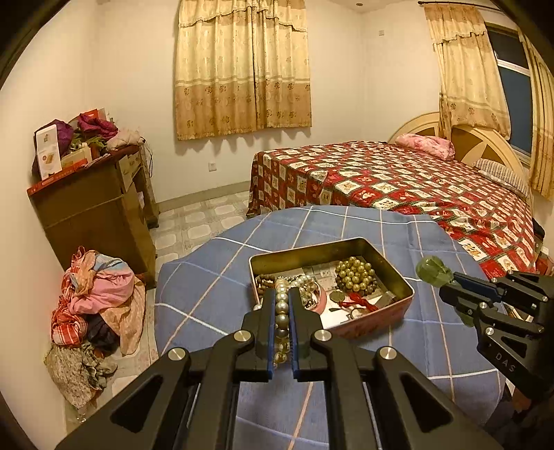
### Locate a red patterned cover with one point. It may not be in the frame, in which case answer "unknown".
(x=398, y=183)

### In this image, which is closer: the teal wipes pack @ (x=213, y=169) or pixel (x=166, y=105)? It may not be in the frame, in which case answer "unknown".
unknown

